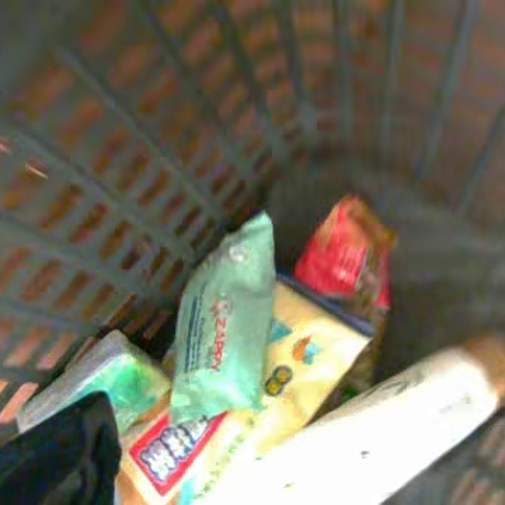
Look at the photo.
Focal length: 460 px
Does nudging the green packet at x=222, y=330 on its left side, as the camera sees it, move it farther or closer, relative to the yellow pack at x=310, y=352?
closer
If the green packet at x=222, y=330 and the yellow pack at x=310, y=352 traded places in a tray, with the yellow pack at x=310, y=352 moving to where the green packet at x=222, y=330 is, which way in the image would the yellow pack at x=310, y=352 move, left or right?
left
